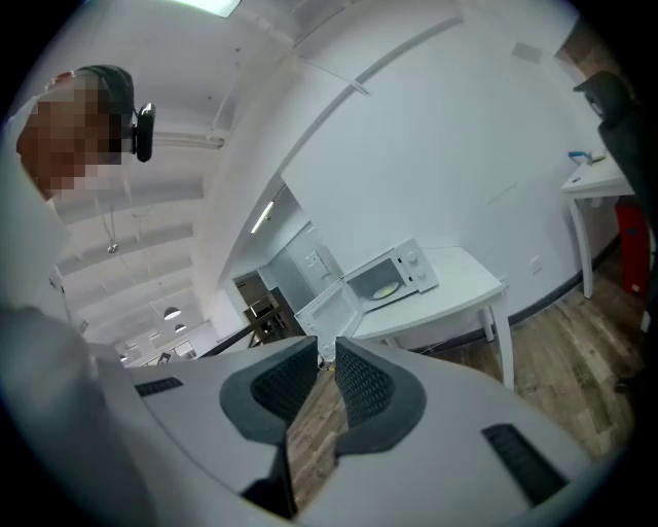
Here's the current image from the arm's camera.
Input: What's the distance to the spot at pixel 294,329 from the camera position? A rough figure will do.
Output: 216 cm
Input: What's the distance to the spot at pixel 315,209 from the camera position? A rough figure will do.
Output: 135 cm
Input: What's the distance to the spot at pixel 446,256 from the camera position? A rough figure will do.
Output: 82 cm
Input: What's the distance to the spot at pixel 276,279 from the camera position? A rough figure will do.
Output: 513 cm
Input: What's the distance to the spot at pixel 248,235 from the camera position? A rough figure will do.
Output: 224 cm
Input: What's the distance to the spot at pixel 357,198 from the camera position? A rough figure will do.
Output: 112 cm
